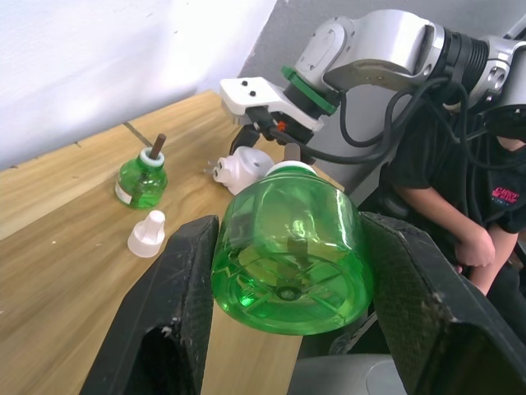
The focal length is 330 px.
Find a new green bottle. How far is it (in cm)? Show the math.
Position in the image: (141, 183)
Edges: (121, 168), (164, 188)
Size in the image = sqrt((164 - 121)^2 + (188 - 168)^2) = 47 px
Real size ≈ 4.5 cm
Depth = focal length * real size / size in the image = 330 * 4.5 / 47 = 31.6 cm
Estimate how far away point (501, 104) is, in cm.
28.4
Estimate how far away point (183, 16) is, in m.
0.407
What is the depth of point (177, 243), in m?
0.079
